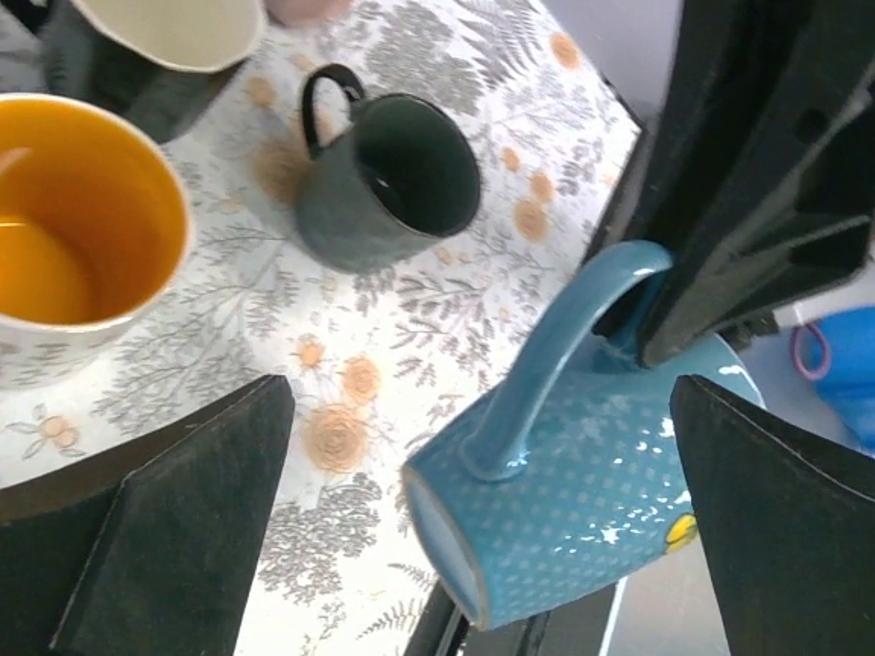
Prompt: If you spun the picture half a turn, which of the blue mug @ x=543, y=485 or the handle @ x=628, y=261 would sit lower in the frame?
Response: the handle

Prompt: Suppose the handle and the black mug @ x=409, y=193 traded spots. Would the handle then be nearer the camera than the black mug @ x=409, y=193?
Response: no

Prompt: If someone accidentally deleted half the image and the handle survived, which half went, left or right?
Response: left

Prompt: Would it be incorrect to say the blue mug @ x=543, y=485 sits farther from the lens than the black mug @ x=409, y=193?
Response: yes

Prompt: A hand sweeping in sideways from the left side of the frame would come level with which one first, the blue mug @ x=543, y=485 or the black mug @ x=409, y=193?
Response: the black mug

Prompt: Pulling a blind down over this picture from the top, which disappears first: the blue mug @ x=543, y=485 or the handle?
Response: the handle

